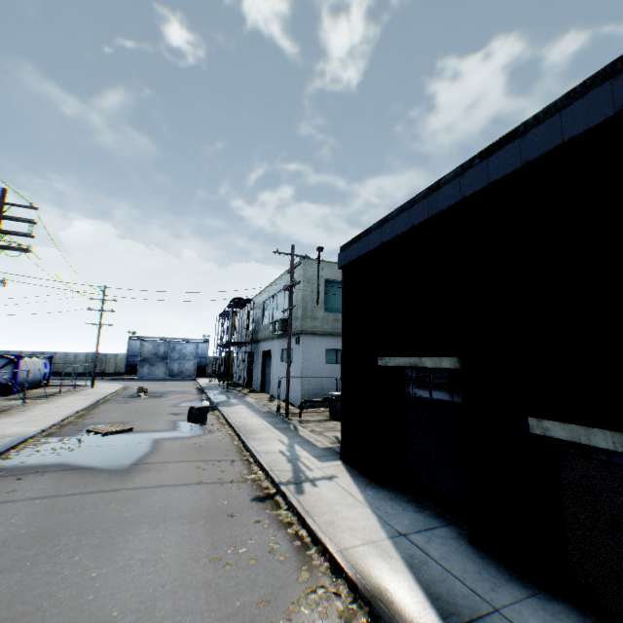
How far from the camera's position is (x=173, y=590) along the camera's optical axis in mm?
4523

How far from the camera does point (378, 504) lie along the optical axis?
696 cm

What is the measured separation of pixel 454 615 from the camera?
3945 mm

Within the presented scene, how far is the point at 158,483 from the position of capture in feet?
27.3

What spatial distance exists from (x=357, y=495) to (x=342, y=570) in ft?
8.72

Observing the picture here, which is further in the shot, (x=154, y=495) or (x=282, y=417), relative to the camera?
(x=282, y=417)

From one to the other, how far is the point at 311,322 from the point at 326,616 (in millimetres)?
16922

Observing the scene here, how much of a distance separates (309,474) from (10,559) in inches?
239

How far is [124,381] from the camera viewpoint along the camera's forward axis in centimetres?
4125

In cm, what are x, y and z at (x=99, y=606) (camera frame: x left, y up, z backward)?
(285, -398, -419)

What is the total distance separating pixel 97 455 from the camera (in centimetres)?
1054

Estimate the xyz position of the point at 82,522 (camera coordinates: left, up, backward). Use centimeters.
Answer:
(463, -426, -630)

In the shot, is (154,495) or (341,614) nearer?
(341,614)

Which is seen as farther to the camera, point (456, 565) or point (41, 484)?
point (41, 484)

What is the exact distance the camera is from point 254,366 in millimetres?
32438

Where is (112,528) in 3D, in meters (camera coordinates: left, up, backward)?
(3.91, -4.25, -6.11)

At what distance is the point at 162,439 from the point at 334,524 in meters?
9.38

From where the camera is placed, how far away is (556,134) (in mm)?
3455

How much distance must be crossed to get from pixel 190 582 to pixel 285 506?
2.73 meters

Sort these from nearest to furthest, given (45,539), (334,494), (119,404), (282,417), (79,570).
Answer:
(79,570)
(45,539)
(334,494)
(282,417)
(119,404)

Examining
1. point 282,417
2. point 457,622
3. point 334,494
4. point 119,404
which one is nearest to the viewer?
point 457,622

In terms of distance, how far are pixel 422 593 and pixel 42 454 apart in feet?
40.4

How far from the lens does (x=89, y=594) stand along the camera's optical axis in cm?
441
